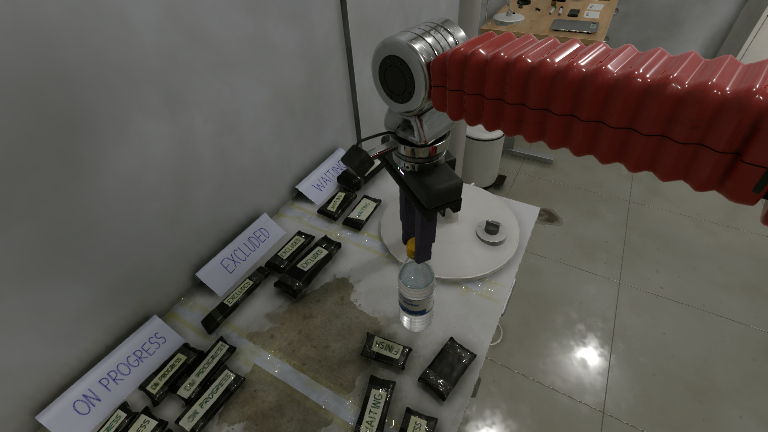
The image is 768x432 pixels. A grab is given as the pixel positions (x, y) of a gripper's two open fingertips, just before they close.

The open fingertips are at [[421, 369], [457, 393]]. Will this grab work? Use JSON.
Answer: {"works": true}

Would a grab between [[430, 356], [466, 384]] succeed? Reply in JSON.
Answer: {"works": true}

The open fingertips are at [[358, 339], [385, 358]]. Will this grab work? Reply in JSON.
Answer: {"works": false, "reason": "finger_hits_object"}

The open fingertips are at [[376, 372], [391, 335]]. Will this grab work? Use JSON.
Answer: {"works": false, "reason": "blocked"}

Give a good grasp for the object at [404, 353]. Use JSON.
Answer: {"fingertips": [[372, 367], [389, 337]]}

